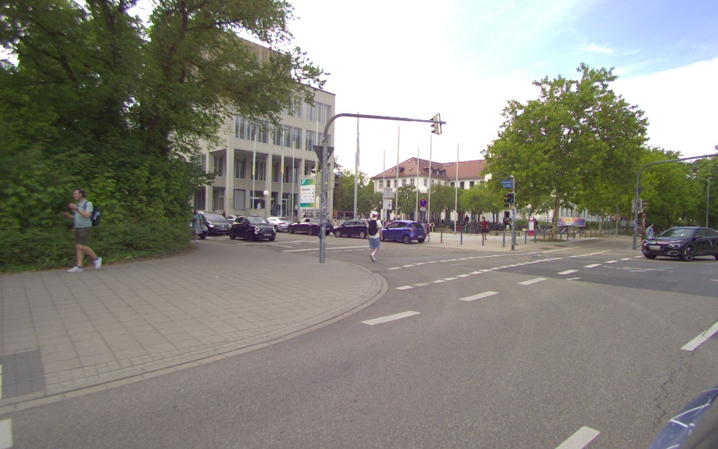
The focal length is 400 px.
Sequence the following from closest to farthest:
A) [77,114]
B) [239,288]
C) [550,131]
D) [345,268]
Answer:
[239,288] < [345,268] < [77,114] < [550,131]

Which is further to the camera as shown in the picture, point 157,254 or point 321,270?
point 157,254

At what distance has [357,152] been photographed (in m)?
33.3

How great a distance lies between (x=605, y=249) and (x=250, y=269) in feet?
71.3

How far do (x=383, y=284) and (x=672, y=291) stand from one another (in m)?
6.50

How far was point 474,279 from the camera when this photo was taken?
34.5ft

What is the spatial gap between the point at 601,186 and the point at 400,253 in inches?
1145

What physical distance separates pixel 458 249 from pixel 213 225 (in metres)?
17.4

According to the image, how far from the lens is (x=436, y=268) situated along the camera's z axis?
12.4m

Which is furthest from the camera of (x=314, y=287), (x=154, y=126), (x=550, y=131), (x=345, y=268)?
(x=550, y=131)

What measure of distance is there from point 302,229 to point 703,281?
91.1ft

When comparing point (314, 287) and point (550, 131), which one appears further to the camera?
point (550, 131)

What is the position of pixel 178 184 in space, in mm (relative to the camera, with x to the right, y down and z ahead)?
(-7415, -1565, 16486)

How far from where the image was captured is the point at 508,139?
26.3m

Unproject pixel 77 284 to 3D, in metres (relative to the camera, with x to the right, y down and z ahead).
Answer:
(-5.40, 1.10, 7.72)

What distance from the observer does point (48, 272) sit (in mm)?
8764

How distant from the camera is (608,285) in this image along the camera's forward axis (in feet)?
31.4

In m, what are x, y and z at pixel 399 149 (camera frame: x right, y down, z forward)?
(3.83, -6.76, 37.17)

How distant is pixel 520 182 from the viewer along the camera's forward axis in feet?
90.6

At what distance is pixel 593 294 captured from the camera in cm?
833

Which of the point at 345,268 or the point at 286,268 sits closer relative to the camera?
the point at 286,268

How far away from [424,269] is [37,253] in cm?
994

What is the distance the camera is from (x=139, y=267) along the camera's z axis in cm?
1009
